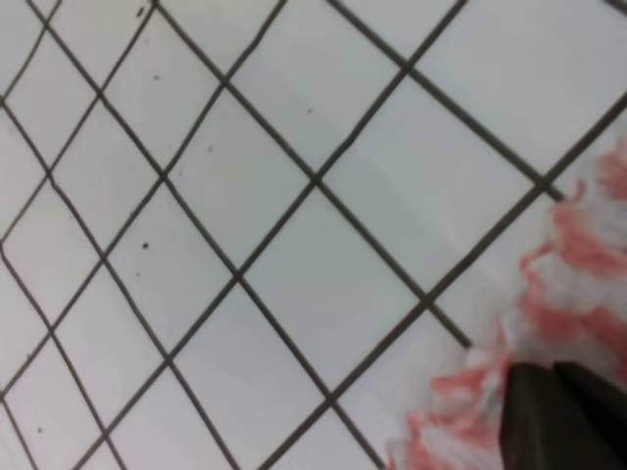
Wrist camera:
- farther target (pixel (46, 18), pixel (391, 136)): Pixel (46, 18).
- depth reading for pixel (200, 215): 194 mm.
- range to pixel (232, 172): 188 mm.
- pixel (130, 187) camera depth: 210 mm.
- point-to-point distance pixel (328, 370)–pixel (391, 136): 68 mm.
